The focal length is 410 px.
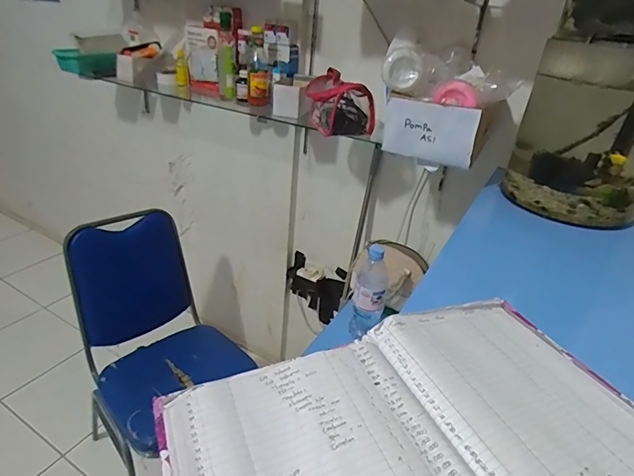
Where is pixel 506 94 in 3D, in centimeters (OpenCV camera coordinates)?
(41.1, -31.2, 89.9)

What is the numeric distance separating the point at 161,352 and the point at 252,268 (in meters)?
0.536

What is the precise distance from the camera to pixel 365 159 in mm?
1278

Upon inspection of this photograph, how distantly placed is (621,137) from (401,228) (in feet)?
1.921

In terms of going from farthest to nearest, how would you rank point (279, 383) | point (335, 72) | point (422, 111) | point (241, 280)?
point (241, 280), point (335, 72), point (422, 111), point (279, 383)

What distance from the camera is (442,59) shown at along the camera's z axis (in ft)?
3.485

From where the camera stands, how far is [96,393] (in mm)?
1230

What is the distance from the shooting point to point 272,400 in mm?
353

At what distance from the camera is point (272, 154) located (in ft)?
4.952

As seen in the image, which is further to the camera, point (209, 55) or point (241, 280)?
point (241, 280)

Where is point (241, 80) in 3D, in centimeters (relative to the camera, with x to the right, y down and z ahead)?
(-23.0, -48.0, 126.5)

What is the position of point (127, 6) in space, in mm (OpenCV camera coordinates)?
(-880, -1074, 1924)

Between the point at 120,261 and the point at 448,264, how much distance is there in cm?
97.2

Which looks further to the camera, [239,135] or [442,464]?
[239,135]

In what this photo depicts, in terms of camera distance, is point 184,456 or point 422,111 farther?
point 422,111

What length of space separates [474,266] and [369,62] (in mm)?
669

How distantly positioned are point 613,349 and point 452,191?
1.799 ft

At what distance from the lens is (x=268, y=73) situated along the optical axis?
1223mm

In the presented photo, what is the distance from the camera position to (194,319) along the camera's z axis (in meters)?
1.437

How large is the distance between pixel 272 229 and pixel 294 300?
1.025 feet

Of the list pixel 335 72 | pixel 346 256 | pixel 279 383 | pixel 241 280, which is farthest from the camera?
pixel 241 280

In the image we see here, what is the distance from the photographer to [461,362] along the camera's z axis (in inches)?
16.20

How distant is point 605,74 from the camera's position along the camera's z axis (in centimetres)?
75.6
